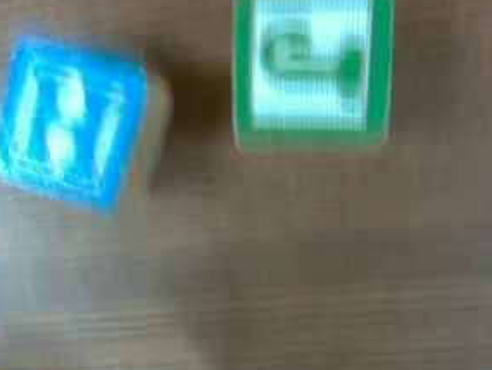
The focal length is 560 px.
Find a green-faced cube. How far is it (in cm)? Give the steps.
Position in the image: (315, 19)
Edges: (233, 60), (391, 60)
Span in the image = 391 - 233 = 158 px
True span ~ 3.0 cm
Distance from the camera = focal length * true span / span in the image = 560 * 3.0 / 158 = 10.6 cm
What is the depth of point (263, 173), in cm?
14.4
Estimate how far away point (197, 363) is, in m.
0.155
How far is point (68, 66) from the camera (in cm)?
11.9
